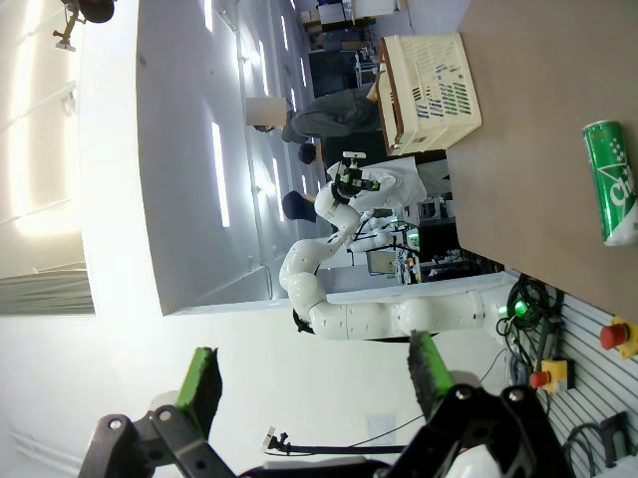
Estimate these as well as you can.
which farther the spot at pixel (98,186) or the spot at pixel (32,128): The spot at pixel (32,128)
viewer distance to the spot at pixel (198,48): 9.1 feet
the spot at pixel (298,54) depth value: 18.6 feet
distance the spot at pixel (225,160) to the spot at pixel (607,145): 10.7 feet
